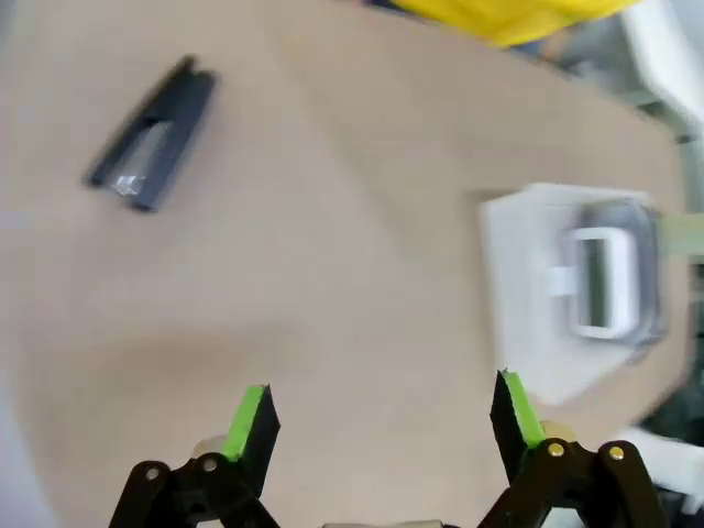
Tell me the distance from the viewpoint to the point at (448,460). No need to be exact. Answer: about 38 centimeters
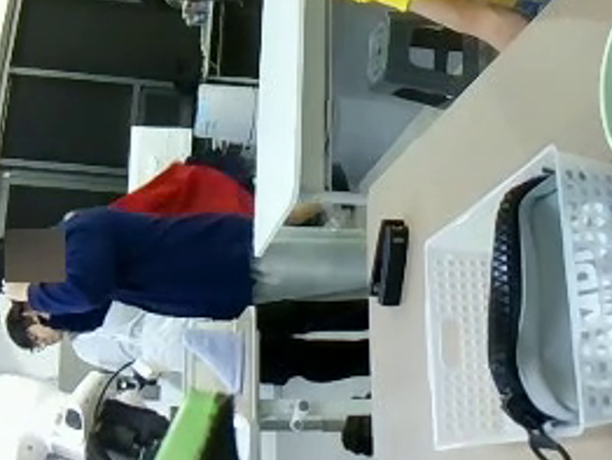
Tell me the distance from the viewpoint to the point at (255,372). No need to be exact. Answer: about 243 centimeters
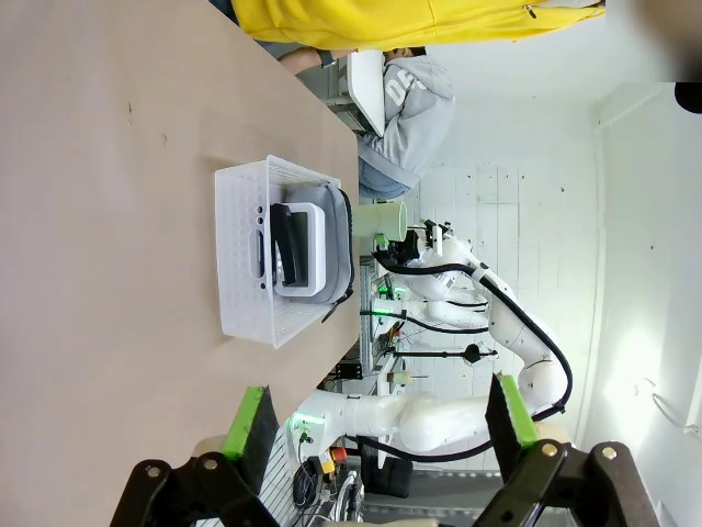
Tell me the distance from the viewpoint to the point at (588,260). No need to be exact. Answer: about 314 centimeters
